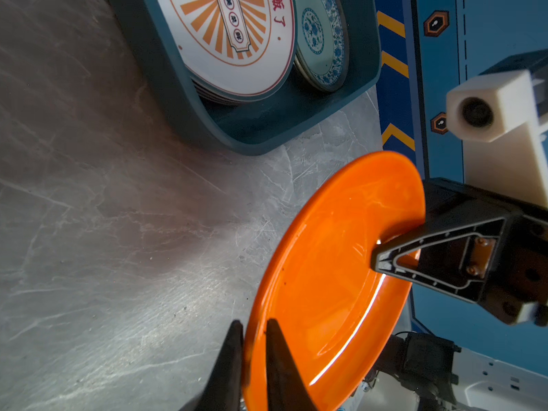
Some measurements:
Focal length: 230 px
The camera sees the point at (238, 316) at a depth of 25.1cm.
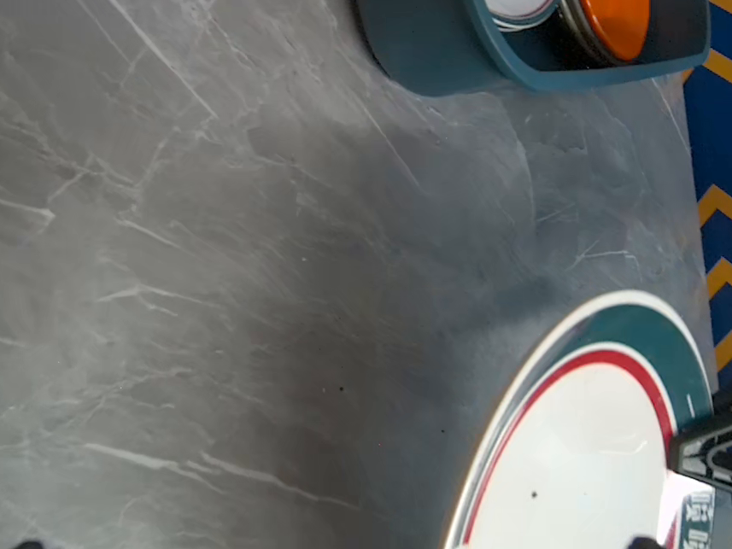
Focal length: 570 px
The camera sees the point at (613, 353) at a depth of 22.0cm.
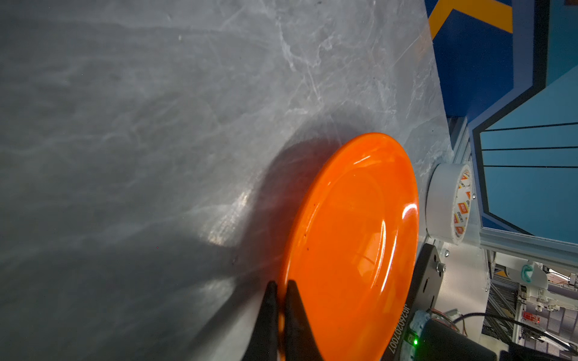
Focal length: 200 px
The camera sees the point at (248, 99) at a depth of 9.2cm.
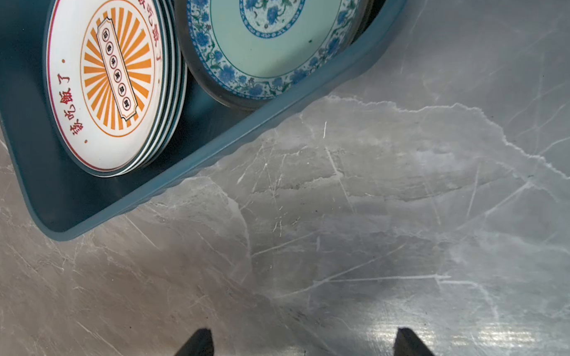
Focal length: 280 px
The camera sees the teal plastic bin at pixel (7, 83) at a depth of 28.5cm.
